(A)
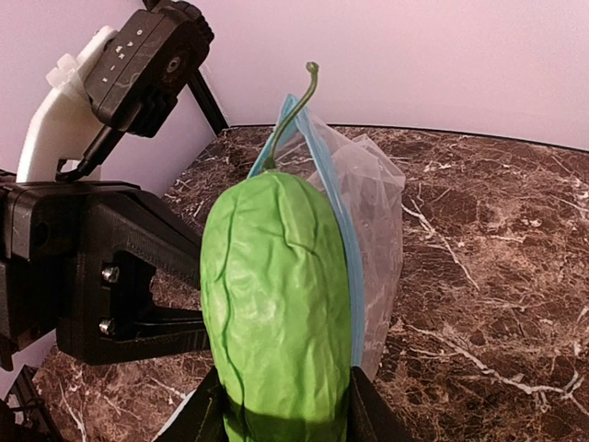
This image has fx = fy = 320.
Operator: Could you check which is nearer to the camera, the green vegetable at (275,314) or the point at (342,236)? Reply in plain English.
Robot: The green vegetable at (275,314) is in front.
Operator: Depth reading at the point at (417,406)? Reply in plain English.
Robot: Roughly 0.239 m.
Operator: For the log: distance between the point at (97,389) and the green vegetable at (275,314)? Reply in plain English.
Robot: Roughly 0.449 m.
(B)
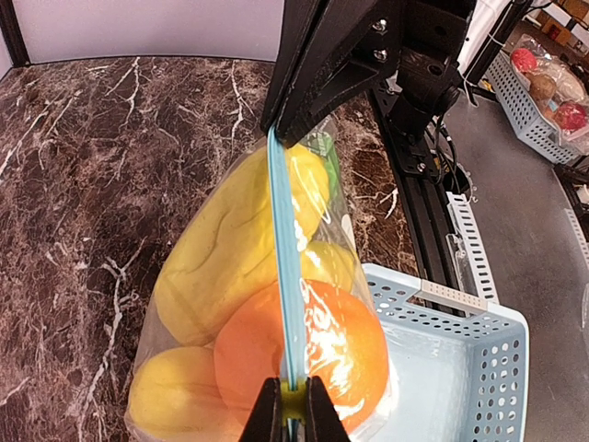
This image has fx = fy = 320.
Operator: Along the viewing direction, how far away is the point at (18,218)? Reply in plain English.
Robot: Estimated at 0.284 m.
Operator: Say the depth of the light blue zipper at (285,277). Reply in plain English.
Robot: Estimated at 0.099 m.
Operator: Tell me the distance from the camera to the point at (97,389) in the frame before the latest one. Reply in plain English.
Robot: Approximately 0.355 m.
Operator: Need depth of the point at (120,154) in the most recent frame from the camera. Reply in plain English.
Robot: I'd estimate 0.356 m.
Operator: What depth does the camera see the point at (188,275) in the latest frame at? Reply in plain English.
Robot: The depth is 0.137 m.
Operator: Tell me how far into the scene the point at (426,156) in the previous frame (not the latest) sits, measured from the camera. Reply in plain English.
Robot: Approximately 0.448 m.
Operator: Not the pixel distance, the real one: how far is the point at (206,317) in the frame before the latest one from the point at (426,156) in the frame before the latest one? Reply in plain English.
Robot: Best guess: 0.459 m.
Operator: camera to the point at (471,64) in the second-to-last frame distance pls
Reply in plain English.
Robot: Looks like 0.387 m.
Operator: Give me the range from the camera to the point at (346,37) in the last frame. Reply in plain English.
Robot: About 0.100 m.
